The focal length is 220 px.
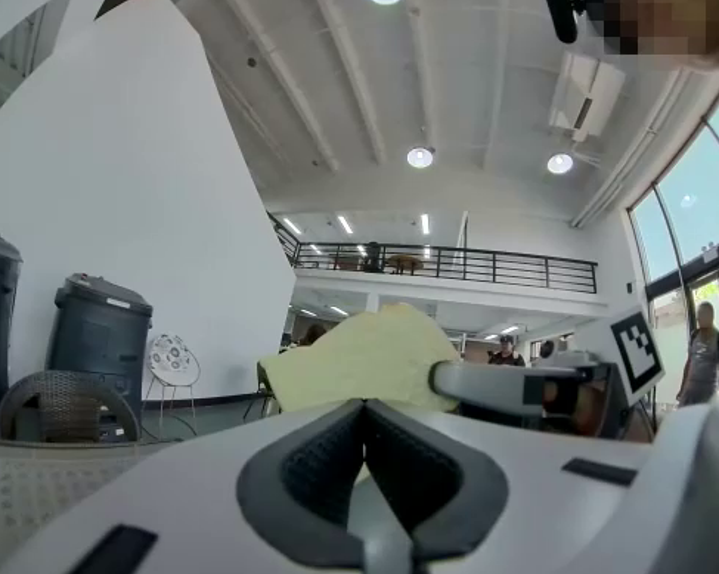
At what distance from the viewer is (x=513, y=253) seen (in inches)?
182.34

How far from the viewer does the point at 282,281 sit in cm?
336.6

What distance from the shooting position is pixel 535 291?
4.026 m

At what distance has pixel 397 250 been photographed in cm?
632.3

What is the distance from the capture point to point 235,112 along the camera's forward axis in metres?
4.647

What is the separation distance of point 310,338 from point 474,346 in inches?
273.22

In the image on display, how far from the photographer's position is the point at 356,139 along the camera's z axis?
5.569 metres

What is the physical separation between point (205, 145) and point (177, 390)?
255.3 centimetres

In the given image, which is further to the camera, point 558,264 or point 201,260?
point 558,264

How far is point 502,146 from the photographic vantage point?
450.6 cm

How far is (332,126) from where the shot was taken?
5253 millimetres

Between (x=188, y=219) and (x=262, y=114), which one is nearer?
(x=188, y=219)

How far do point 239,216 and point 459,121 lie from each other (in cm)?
529.0

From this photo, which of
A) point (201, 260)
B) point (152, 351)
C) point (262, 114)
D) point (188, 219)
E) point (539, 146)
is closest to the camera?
point (152, 351)

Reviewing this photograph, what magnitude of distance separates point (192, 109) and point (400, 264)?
5.200 metres

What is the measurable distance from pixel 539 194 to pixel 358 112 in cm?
522.9

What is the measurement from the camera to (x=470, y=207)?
538.5cm

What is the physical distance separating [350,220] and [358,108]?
368.9cm

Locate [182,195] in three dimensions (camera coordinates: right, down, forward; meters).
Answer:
(-1.686, -0.887, 1.706)

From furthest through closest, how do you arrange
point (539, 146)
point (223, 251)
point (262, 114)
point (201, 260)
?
1. point (262, 114)
2. point (539, 146)
3. point (223, 251)
4. point (201, 260)

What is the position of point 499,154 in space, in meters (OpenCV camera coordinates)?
(3.613, -3.436, 4.724)

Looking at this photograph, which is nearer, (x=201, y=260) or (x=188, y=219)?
(x=188, y=219)

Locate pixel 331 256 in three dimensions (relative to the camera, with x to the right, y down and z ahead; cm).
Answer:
(-79.5, -88.8, 626.1)
